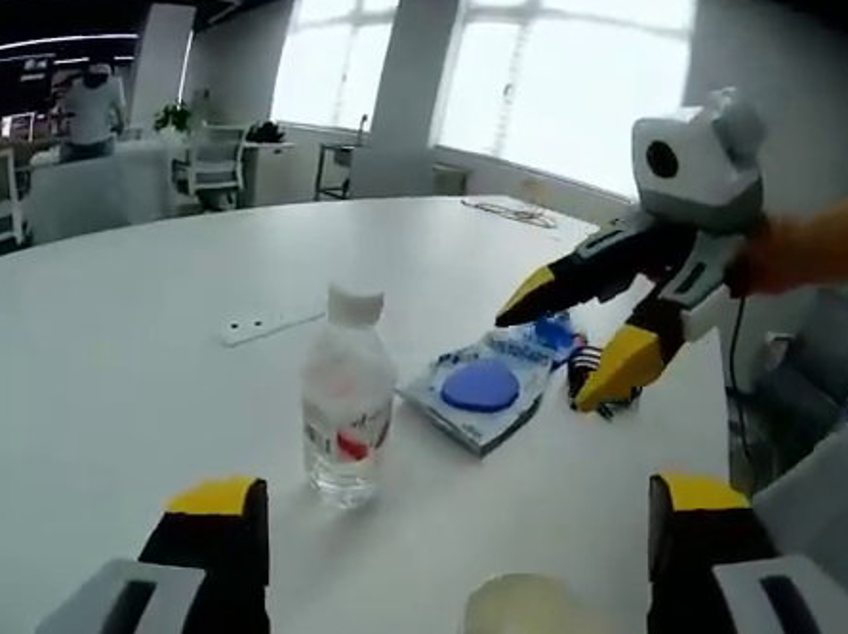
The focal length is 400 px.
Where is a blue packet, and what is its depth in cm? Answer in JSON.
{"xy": [483, 393], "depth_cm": 43.3}
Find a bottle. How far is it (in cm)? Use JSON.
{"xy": [343, 421], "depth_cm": 22.7}
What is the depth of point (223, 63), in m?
4.239
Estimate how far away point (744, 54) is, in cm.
157.6
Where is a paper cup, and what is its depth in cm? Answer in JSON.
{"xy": [526, 633], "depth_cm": 15.5}
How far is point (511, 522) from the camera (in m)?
0.288
